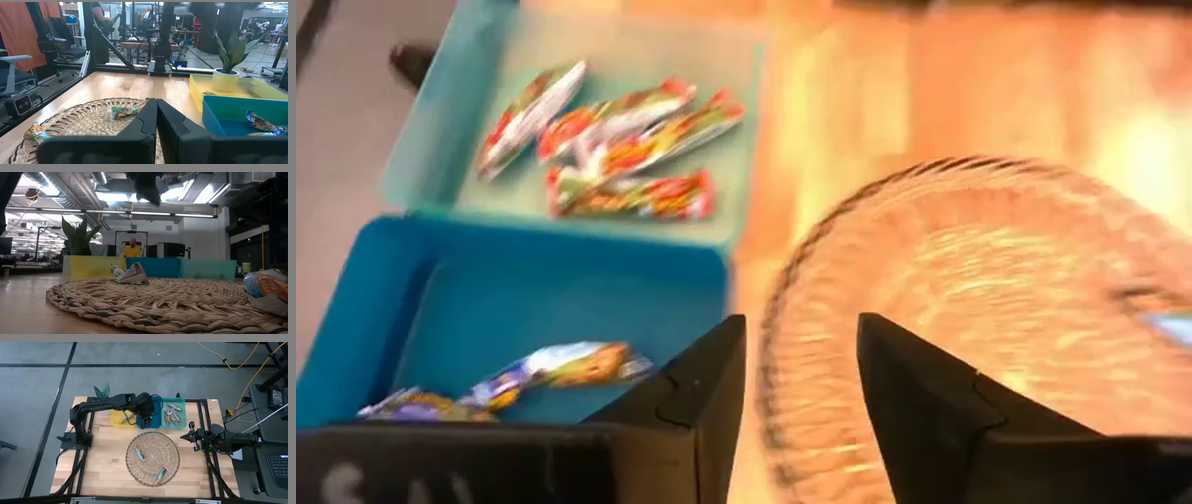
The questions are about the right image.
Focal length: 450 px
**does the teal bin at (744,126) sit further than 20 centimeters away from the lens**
yep

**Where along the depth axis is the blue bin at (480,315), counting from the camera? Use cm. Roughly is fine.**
around 35 centimeters

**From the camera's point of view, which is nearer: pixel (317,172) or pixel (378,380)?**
pixel (378,380)

